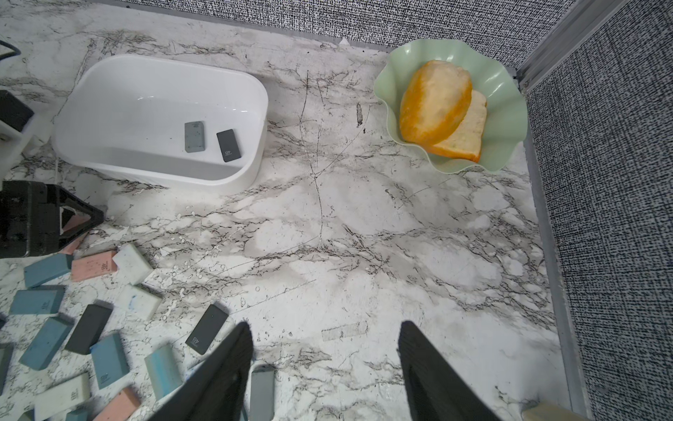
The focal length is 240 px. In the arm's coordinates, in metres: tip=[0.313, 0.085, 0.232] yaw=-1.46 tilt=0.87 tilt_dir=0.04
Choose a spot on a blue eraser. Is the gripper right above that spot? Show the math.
Blue eraser: pixel (108, 357)
Going straight down, the gripper lands at: (314, 320)
Gap right in the image ≈ -0.226 m
Gap up in the image ≈ -0.036 m
Image right, in the arm's axes = (cos(yaw), sin(yaw)) = (cos(-1.46), sin(-1.46)) = (0.111, -0.994)
Image up, in the arm's axes = (-sin(yaw), cos(yaw)) = (0.994, 0.111)
Move = gap right × image right + gap up × image up = -0.226 × (0.111, -0.994) + (-0.036) × (0.994, 0.111) = (-0.061, 0.221) m
Goal = tip + move = (0.313, 0.085) + (-0.061, 0.221) = (0.252, 0.306) m
Distance to move = √((-0.061)² + 0.221²) = 0.229 m
Lined up (within 0.02 m)? 0.229 ≥ 0.02, so no
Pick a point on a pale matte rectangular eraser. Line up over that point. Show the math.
Pale matte rectangular eraser: pixel (134, 266)
Going straight down, the gripper lands at: (314, 320)
Gap right in the image ≈ -0.225 m
Gap up in the image ≈ 0.055 m
Image right, in the arm's axes = (cos(yaw), sin(yaw)) = (cos(-1.46), sin(-1.46)) = (0.111, -0.994)
Image up, in the arm's axes = (-sin(yaw), cos(yaw)) = (0.994, 0.111)
Move = gap right × image right + gap up × image up = -0.225 × (0.111, -0.994) + 0.055 × (0.994, 0.111) = (0.030, 0.230) m
Goal = tip + move = (0.313, 0.085) + (0.030, 0.230) = (0.343, 0.315) m
Distance to move = √(0.030² + 0.230²) = 0.232 m
Lined up before the move (within 0.02 m)? 0.232 ≥ 0.02, so no
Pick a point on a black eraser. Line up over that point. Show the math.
Black eraser: pixel (202, 336)
Going straight down, the gripper lands at: (314, 320)
Gap right in the image ≈ -0.131 m
Gap up in the image ≈ -0.017 m
Image right, in the arm's axes = (cos(yaw), sin(yaw)) = (cos(-1.46), sin(-1.46)) = (0.111, -0.994)
Image up, in the arm's axes = (-sin(yaw), cos(yaw)) = (0.994, 0.111)
Move = gap right × image right + gap up × image up = -0.131 × (0.111, -0.994) + (-0.017) × (0.994, 0.111) = (-0.031, 0.128) m
Goal = tip + move = (0.313, 0.085) + (-0.031, 0.128) = (0.282, 0.213) m
Distance to move = √((-0.031)² + 0.128²) = 0.132 m
Lined up before the move (within 0.02 m)? 0.132 ≥ 0.02, so no
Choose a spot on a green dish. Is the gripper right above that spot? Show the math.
Green dish: pixel (505, 127)
Going straight down, the gripper lands at: (314, 320)
Gap right in the image ≈ 0.279 m
Gap up in the image ≈ 0.248 m
Image right, in the arm's axes = (cos(yaw), sin(yaw)) = (cos(-1.46), sin(-1.46)) = (0.111, -0.994)
Image up, in the arm's axes = (-sin(yaw), cos(yaw)) = (0.994, 0.111)
Move = gap right × image right + gap up × image up = 0.279 × (0.111, -0.994) + 0.248 × (0.994, 0.111) = (0.277, -0.250) m
Goal = tip + move = (0.313, 0.085) + (0.277, -0.250) = (0.590, -0.165) m
Distance to move = √(0.277² + (-0.250)²) = 0.373 m
Lined up (within 0.02 m)? 0.373 ≥ 0.02, so no
